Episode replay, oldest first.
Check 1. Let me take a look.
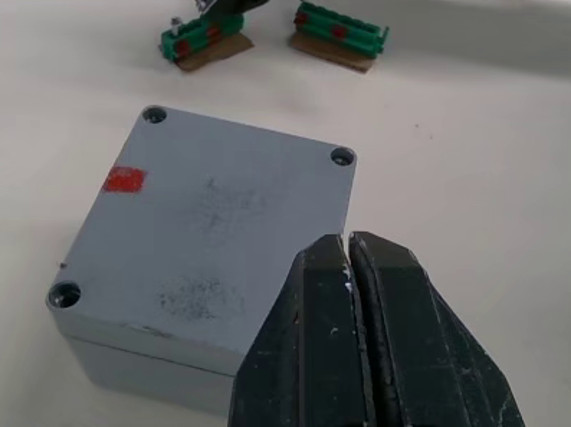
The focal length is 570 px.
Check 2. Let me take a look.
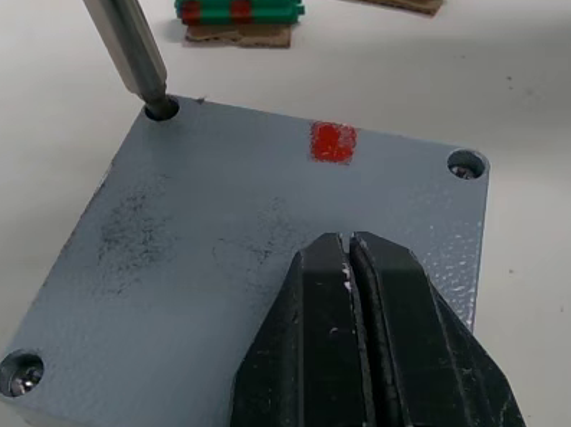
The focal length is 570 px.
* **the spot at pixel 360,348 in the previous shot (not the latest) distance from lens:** 6.6 cm
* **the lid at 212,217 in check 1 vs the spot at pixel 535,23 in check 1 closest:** The lid at 212,217 in check 1
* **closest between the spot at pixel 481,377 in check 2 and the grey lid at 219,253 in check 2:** The spot at pixel 481,377 in check 2
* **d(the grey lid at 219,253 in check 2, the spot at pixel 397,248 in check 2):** 3.3 cm
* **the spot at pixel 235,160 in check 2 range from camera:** 11.6 cm
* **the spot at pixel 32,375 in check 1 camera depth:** 18.6 cm
